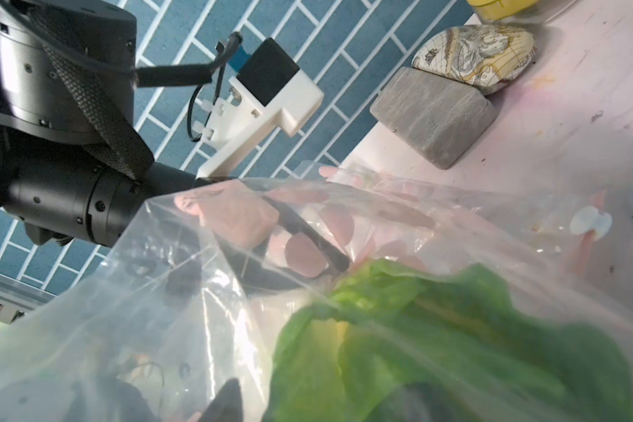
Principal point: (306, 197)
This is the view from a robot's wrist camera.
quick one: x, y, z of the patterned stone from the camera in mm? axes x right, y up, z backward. 146, 128, -289
